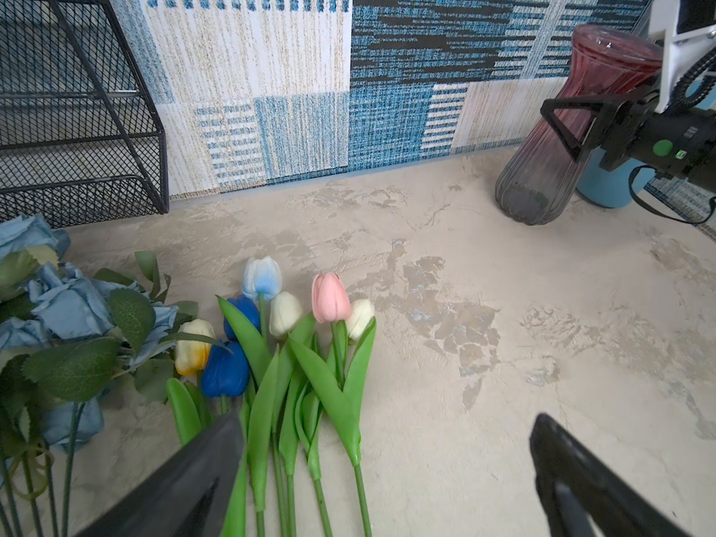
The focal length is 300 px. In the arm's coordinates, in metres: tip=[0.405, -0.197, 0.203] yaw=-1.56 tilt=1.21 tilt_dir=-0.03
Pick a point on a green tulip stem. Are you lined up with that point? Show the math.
Green tulip stem: pixel (359, 479)
Spot straight below the gripper: (350, 504)
Offset right in the image ≈ 0.005 m
Offset up in the image ≈ 0.013 m
Image right, in the arm's axes = (cos(yaw), sin(yaw)) = (cos(-1.56), sin(-1.56)) = (0.011, -1.000)
Image up, in the arm's axes = (-sin(yaw), cos(yaw)) = (1.000, 0.011)
Move = offset right * image right + offset up * image up = 0.005 * (0.011, -1.000) + 0.013 * (1.000, 0.011) = (0.013, -0.005) m
Target = tip + move = (0.405, -0.197) + (0.013, -0.005) = (0.418, -0.202) m
Length of the move = sqrt(0.013^2 + (-0.005)^2) = 0.014 m
Lined up (within 0.02 m)? 0.014 < 0.02, so yes
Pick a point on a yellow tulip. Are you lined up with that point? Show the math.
Yellow tulip: pixel (192, 351)
Spot straight below the gripper: (350, 504)
Offset right in the image ≈ -0.142 m
Offset up in the image ≈ 0.095 m
Image right, in the arm's axes = (cos(yaw), sin(yaw)) = (cos(-1.56), sin(-1.56)) = (0.011, -1.000)
Image up, in the arm's axes = (-sin(yaw), cos(yaw)) = (1.000, 0.011)
Move = offset right * image right + offset up * image up = -0.142 * (0.011, -1.000) + 0.095 * (1.000, 0.011) = (0.093, 0.143) m
Target = tip + move = (0.405, -0.197) + (0.093, 0.143) = (0.498, -0.054) m
Length of the move = sqrt(0.093^2 + 0.143^2) = 0.171 m
Lined up (within 0.02 m)? 0.171 >= 0.02, so no
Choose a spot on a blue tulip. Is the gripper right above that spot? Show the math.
Blue tulip: pixel (225, 375)
Spot straight below the gripper: (350, 504)
Offset right in the image ≈ -0.107 m
Offset up in the image ≈ 0.075 m
Image right, in the arm's axes = (cos(yaw), sin(yaw)) = (cos(-1.56), sin(-1.56)) = (0.011, -1.000)
Image up, in the arm's axes = (-sin(yaw), cos(yaw)) = (1.000, 0.011)
Move = offset right * image right + offset up * image up = -0.107 * (0.011, -1.000) + 0.075 * (1.000, 0.011) = (0.074, 0.108) m
Target = tip + move = (0.405, -0.197) + (0.074, 0.108) = (0.479, -0.089) m
Length of the move = sqrt(0.074^2 + 0.108^2) = 0.131 m
Lined up (within 0.02 m)? 0.131 >= 0.02, so no
